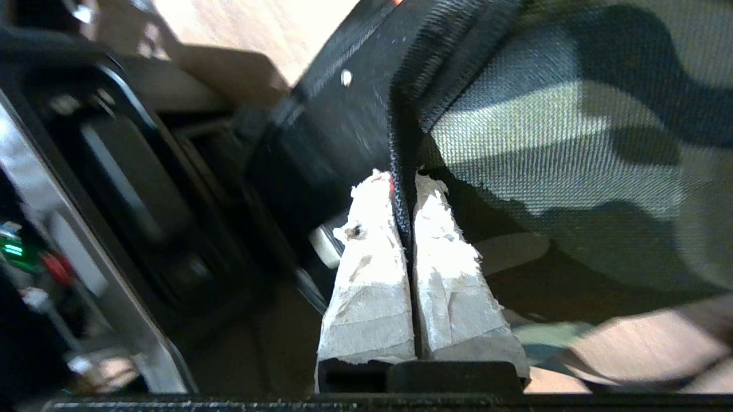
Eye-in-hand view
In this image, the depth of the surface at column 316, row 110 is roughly 8.3 in.
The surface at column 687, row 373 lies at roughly 11.7 in from the camera.
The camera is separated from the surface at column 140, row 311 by 9.1 in.
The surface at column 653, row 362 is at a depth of 12.2 in.
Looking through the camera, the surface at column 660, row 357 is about 12.0 in away.
